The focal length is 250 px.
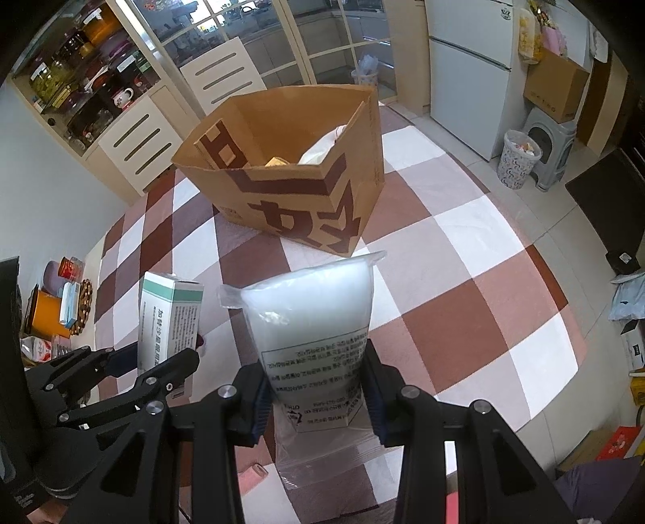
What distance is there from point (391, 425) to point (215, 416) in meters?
0.056

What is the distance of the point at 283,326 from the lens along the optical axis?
92 mm

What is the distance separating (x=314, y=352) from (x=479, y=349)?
0.790 ft

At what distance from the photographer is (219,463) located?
47mm

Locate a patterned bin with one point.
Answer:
(517, 159)

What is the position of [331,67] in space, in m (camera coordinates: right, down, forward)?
(0.138, -2.153, 1.841)

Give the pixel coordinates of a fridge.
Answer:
(471, 73)

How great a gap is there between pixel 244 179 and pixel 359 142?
0.117m

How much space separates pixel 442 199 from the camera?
0.315 metres

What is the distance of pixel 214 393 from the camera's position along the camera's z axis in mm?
76

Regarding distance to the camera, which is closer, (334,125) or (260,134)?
(334,125)

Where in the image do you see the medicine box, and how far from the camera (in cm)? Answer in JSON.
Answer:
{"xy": [167, 323], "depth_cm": 13.5}

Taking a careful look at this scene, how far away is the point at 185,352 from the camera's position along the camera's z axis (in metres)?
0.146

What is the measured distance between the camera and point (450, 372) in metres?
0.235

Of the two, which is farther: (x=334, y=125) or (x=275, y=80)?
(x=275, y=80)

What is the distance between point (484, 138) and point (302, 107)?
140.8 cm

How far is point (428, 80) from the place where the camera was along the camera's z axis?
3.753ft

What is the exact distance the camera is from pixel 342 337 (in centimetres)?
9.6

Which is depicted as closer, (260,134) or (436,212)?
(436,212)

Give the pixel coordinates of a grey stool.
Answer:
(552, 145)

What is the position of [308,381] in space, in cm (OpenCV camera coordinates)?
(-0.4, 4.3, 9.6)
